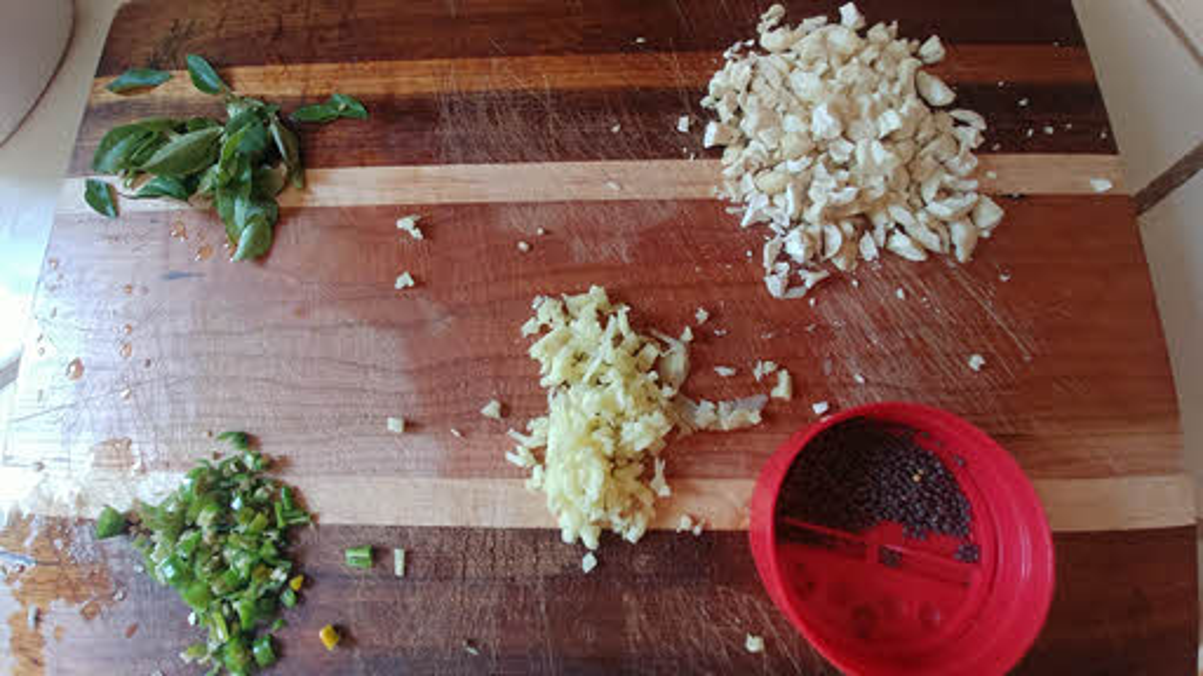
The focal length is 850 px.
What's the as-the-crow-flies distance from the green herb pile at x=212, y=156 to the minced garlic pile at x=609, y=416 in inches? Tell me briefly.
Best guess: 5.4 in.
What gripper opening do I need for the green herb pile at x=212, y=156 in inches? Tell me briefly.
Best guess: 3.0 in.
how far away is the minced garlic pile at x=609, y=416 from the camera in this shot
Report lengths in inches. Answer in a sentence.
The camera is 8.4 in from the minced garlic pile at x=609, y=416.
